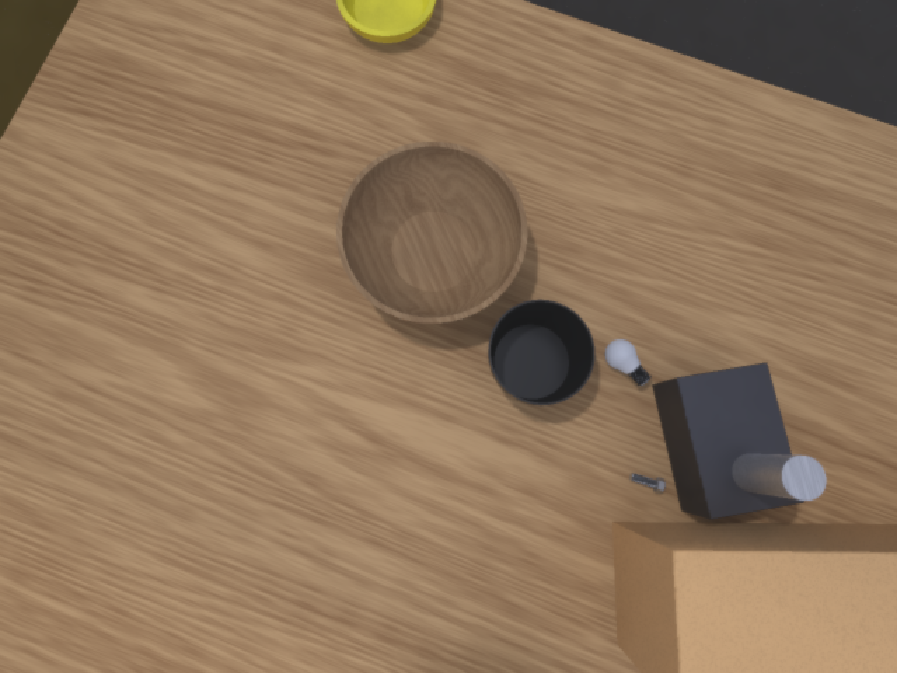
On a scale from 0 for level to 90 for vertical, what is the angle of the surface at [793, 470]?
~0°

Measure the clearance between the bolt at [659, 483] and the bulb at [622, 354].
~58 millimeters

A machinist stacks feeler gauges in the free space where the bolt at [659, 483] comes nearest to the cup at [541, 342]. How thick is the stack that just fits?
~71 millimeters

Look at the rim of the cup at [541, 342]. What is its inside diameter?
~65 millimeters

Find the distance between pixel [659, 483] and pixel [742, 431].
~64 millimeters

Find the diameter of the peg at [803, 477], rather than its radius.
~23 millimeters

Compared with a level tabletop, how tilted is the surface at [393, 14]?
~0°

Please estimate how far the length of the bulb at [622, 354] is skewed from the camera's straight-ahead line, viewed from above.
~41°

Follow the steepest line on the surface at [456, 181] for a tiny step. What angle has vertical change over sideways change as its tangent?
~52°

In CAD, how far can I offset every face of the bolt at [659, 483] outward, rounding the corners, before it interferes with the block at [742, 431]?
~8 millimeters

